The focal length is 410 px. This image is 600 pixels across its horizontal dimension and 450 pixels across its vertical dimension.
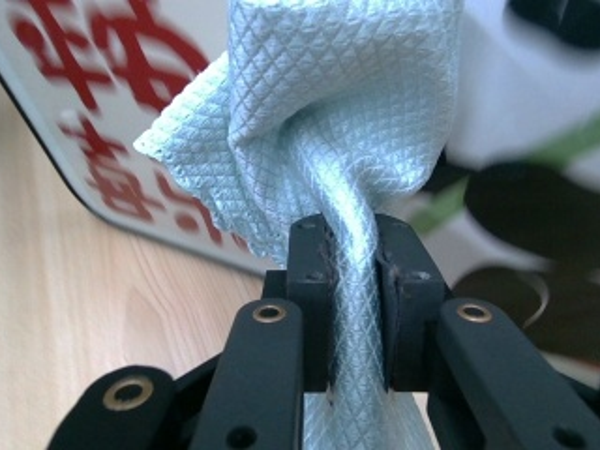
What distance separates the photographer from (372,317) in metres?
0.082

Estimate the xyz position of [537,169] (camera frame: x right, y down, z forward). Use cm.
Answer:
(5.6, -1.3, 9.4)

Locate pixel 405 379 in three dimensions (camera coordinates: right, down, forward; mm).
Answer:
(21, 30, 79)

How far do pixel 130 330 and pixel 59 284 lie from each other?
6.0cm

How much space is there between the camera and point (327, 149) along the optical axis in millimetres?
91

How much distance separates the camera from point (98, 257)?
23.3 centimetres

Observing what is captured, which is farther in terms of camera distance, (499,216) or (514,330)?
(499,216)

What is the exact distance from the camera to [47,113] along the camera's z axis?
0.187 m

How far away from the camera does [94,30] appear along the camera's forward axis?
5.37 inches

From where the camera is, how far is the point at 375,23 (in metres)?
0.070

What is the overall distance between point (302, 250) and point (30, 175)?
0.897 feet

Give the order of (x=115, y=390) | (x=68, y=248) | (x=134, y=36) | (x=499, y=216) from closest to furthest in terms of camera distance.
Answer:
(x=115, y=390) → (x=499, y=216) → (x=134, y=36) → (x=68, y=248)

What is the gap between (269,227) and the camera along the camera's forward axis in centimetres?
11.8

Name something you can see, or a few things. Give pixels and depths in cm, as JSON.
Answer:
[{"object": "pale blue cloth", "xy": [330, 120], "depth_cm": 8.9}]

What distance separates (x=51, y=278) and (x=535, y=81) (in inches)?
9.83

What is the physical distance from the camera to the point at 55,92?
17.2 centimetres

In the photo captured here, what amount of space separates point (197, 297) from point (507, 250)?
14.5cm

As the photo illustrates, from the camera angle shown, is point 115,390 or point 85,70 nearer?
point 115,390
